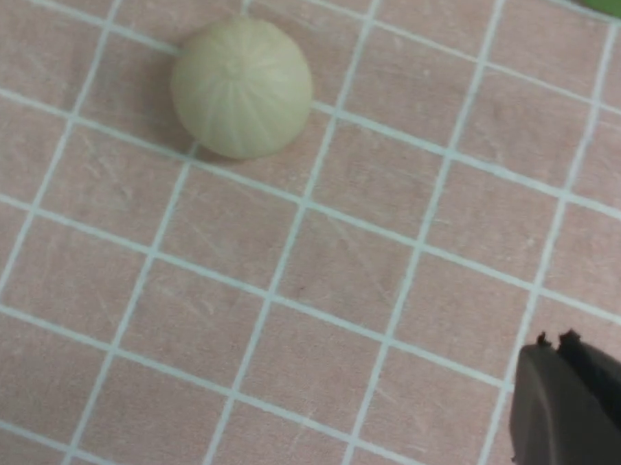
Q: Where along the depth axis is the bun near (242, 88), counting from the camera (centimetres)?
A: 21.7 centimetres
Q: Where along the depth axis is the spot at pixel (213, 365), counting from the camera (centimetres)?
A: 24.2 centimetres
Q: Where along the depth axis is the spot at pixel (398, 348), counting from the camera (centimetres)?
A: 24.6 centimetres
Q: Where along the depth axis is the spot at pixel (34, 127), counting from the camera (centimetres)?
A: 25.1 centimetres
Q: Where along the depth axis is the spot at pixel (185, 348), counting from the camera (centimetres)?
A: 24.2 centimetres
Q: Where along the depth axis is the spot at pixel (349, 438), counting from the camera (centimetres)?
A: 24.1 centimetres
